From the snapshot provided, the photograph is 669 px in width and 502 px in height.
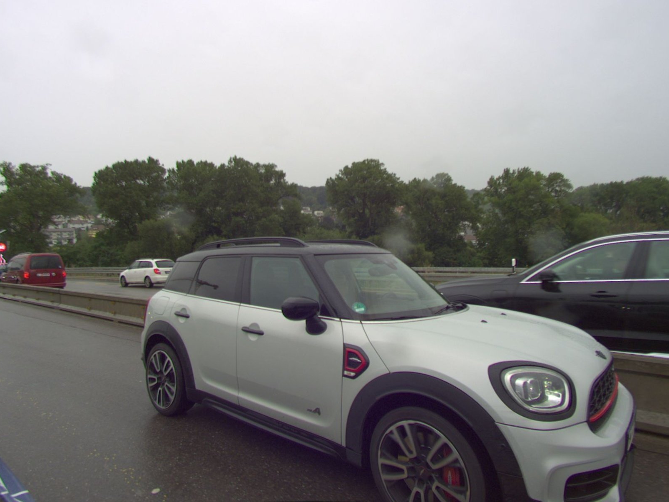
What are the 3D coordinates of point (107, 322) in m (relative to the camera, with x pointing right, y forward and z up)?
(-5.34, 9.62, -1.64)

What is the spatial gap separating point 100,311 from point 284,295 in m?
7.85

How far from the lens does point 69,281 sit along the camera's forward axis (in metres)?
17.7

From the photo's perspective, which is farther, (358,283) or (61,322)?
(61,322)

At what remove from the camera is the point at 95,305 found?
33.8 ft

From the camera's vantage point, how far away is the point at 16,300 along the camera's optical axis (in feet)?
48.8

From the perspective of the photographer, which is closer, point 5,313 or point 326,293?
point 326,293

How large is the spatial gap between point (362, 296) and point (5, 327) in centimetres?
923

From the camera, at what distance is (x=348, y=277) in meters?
4.25

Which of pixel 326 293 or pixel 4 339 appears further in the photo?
pixel 4 339

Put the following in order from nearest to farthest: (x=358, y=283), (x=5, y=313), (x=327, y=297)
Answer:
1. (x=358, y=283)
2. (x=327, y=297)
3. (x=5, y=313)

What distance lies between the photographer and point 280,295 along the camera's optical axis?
4.51 metres

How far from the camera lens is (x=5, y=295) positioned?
16.1 metres

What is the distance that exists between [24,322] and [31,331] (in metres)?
1.80

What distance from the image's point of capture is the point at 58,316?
35.3ft

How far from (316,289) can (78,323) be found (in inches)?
302

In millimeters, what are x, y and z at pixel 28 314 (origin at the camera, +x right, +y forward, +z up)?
(-8523, 11277, -1735)

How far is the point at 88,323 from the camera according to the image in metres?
9.68

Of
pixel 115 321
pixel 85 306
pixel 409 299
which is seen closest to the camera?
pixel 409 299

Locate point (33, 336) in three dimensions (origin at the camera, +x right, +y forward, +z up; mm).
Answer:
(-5921, 7975, -1631)

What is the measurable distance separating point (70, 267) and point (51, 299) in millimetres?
6080

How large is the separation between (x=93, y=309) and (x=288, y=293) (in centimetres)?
818

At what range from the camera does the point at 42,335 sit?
8.02m
